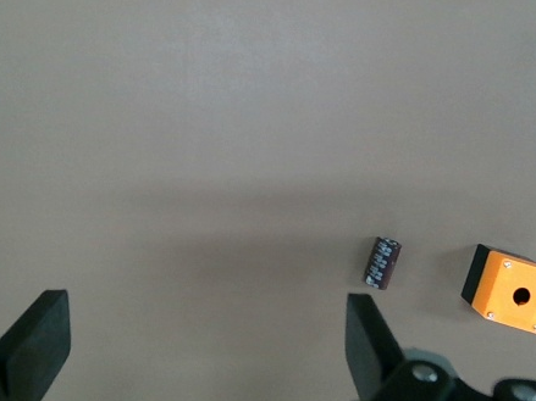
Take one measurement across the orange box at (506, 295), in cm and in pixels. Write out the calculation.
Physical size ≈ 8.4 cm
Edges: (498, 321), (520, 256)
Size in pixels = √((520 − 498)² + (321 − 256)²) = 69 px
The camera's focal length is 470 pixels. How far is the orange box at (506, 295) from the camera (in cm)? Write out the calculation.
Depth = focal length × physical size ÷ size in pixels = 470 × 8.4 ÷ 69 = 57.2 cm
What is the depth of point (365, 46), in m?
0.60
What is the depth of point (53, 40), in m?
0.61
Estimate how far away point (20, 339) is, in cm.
12.0
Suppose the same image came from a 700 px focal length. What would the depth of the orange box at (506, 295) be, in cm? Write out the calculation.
Depth = focal length × physical size ÷ size in pixels = 700 × 8.4 ÷ 69 = 85.2 cm
